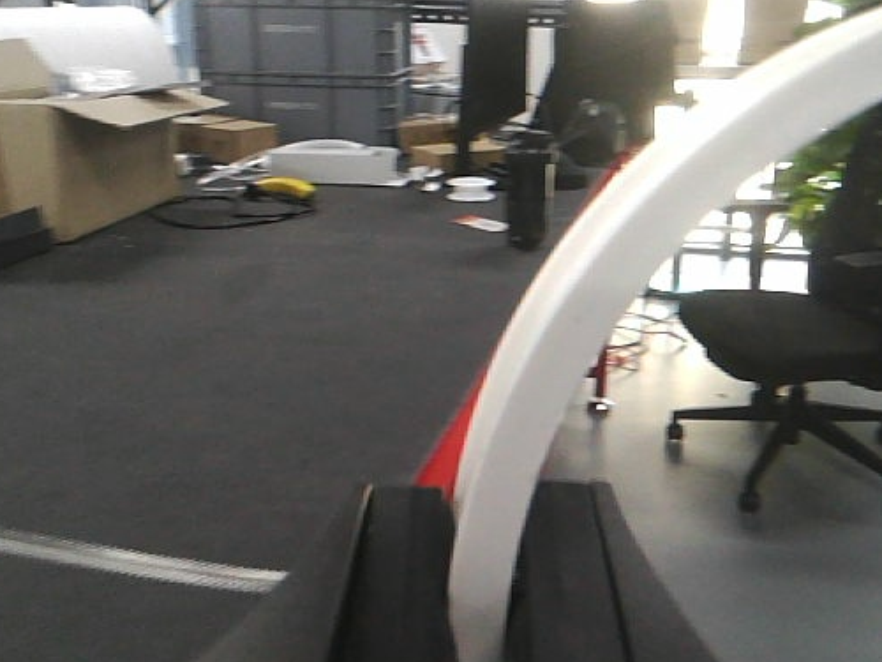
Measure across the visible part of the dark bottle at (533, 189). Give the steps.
True size ≈ 7.9 cm
Opposite edges: (507, 189), (553, 189)
Size in pixels = 553 − 507 = 46 px
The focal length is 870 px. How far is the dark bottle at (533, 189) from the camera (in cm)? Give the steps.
Distance from the camera = focal length × true size / size in pixels = 870 × 7.9 / 46 = 149.4 cm
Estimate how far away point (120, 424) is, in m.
0.932
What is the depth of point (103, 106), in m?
1.511
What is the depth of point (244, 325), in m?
1.214
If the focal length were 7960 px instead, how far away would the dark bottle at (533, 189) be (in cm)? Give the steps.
Distance from the camera = focal length × true size / size in pixels = 7960 × 7.9 / 46 = 1367.0 cm
